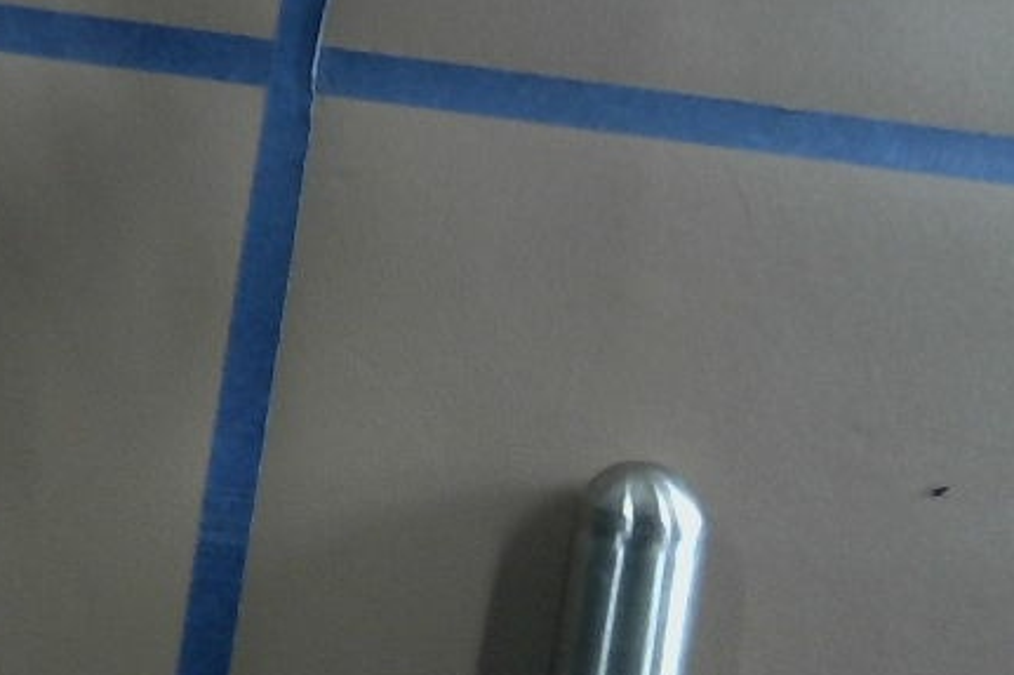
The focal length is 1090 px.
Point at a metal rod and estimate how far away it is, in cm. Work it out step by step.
Position in the image: (638, 542)
Edges: (565, 610), (688, 629)
Apparent size = √((688 − 565)² + (629 − 610)²) = 124 px
Real size ≈ 2.2 cm
Distance from the camera = focal length × real size / apparent size = 1090 × 2.2 / 124 = 19.3 cm
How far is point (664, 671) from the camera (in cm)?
19.1
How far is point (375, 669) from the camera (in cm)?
20.5
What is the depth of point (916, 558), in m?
0.211
